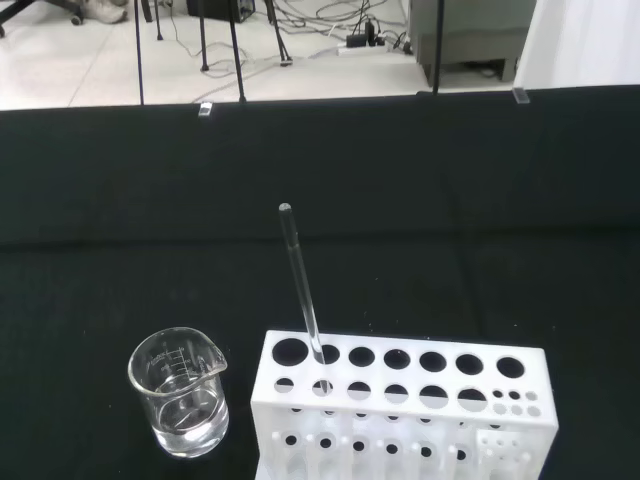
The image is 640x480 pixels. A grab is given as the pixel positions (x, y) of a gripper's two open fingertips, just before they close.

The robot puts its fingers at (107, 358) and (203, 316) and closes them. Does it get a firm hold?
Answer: No

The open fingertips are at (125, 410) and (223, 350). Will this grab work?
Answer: Yes

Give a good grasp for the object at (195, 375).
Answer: [[126, 401], [234, 361]]

